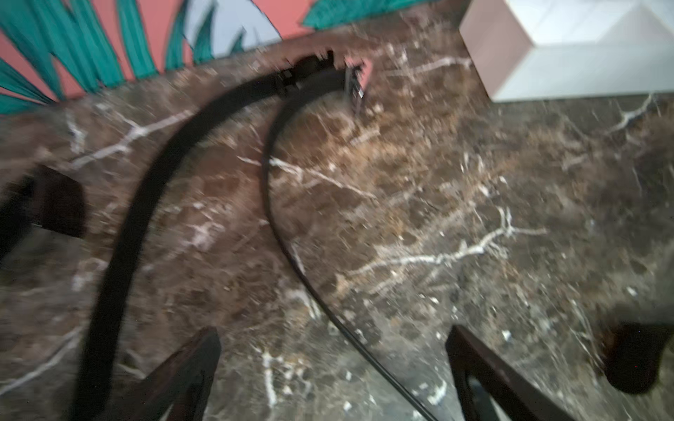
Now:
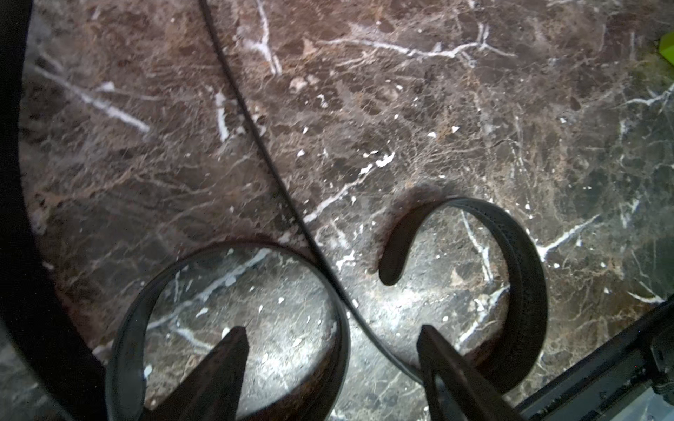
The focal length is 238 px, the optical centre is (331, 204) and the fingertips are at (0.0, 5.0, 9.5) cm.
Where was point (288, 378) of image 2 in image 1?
out of view
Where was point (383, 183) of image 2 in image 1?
out of view
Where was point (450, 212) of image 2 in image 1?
out of view
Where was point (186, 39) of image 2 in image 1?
[237, 303]
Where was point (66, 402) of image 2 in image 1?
out of view
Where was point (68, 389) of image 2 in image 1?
out of view
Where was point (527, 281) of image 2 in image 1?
out of view
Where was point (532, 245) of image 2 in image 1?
out of view
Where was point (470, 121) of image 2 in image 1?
[520, 320]
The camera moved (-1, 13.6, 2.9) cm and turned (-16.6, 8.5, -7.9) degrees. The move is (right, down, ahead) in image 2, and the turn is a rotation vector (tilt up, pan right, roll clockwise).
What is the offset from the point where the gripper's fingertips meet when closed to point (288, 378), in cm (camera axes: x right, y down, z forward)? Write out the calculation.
In image 1: out of view, so can't triangulate
Estimated depth ≈ 18.6 cm
Right of the camera ≈ -3.4 cm
Down from the camera ≈ 12.8 cm
From the fingertips = (right, down, depth) − fingertips = (-3.4, 12.8, 18.6) − (0.0, 5.0, 9.5) = (-3.4, 7.8, 9.1) cm
Would closing now pinch that exact spot? no
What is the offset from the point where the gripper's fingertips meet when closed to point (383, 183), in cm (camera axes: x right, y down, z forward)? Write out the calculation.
In image 1: out of view, so can't triangulate
Estimated depth ≈ 22.1 cm
Right of the camera = (x − centre x) × depth ÷ focal length = (383 − 331) × 22.1 ÷ 238 = 4.8 cm
Down from the camera = (y − centre y) × depth ÷ focal length = (183 − 204) × 22.1 ÷ 238 = -2.0 cm
From the fingertips = (right, down, depth) − fingertips = (4.8, -2.0, 22.1) − (0.0, 5.0, 9.5) = (4.8, -7.0, 12.6) cm
Would closing now pinch that exact spot? no
